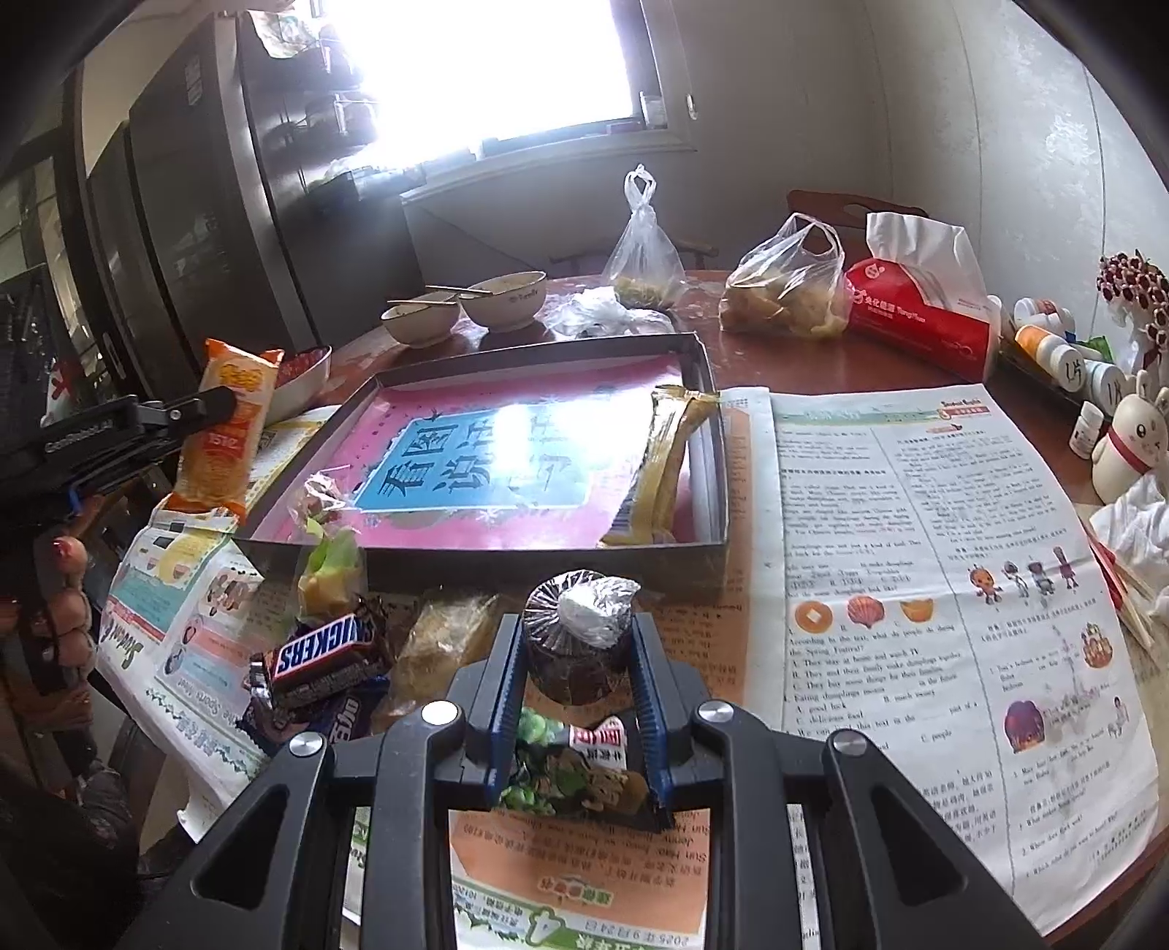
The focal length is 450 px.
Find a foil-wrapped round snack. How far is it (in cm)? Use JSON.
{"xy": [578, 618], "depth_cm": 9.8}
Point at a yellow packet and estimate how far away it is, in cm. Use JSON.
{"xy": [217, 457], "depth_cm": 17.1}
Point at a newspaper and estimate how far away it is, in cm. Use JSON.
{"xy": [951, 618], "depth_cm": 15.6}
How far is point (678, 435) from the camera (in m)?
0.215
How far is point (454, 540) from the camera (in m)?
0.241
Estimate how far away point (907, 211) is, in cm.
73.6
